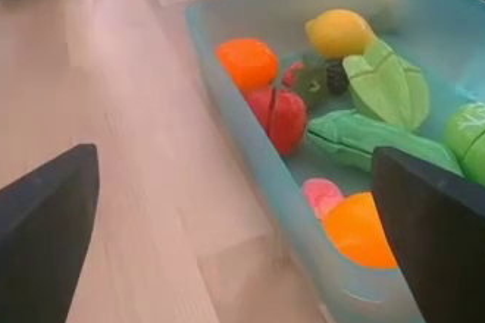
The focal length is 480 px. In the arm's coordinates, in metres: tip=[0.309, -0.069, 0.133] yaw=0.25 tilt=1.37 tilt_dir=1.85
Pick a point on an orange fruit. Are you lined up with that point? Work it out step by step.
Orange fruit: pixel (351, 222)
Going straight down, the gripper lands: below the image
Gap right in the image ≈ 0.049 m
Gap up in the image ≈ 0.069 m
Image right, in the arm's axes = (cos(yaw), sin(yaw)) = (cos(0.25), sin(0.25)) = (0.969, 0.247)
Image up, in the arm's axes = (-sin(yaw), cos(yaw)) = (-0.247, 0.969)
Move = gap right × image right + gap up × image up = 0.049 × (0.969, 0.247) + 0.069 × (-0.247, 0.969) = (0.030, 0.079) m
Target = tip + move = (0.309, -0.069) + (0.030, 0.079) = (0.339, 0.010) m
Distance to move = √(0.030² + 0.079²) = 0.085 m
Lined up (within 0.02 m)? 0.085 ≥ 0.02, so no
